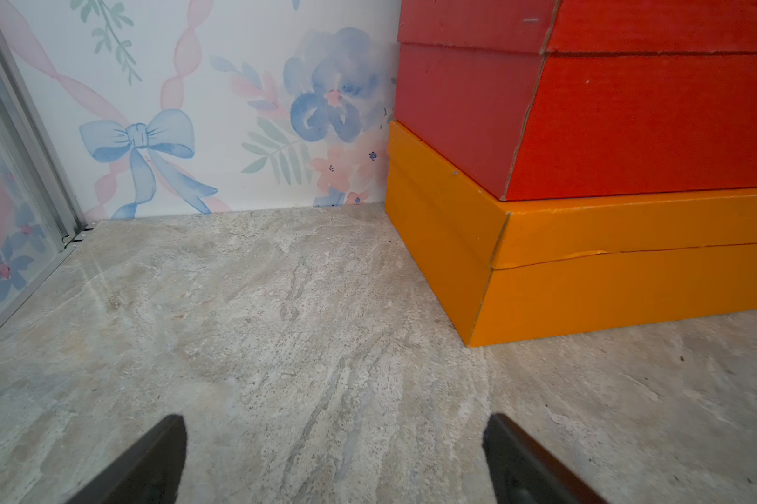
Question: After a 5.6 cm push forward along its pointing axis, is the end effector still shy of the bottom orange shoebox? (yes/no)
Answer: yes

Question: Would you say the bottom orange shoebox is left or right of the gripper?
Answer: right

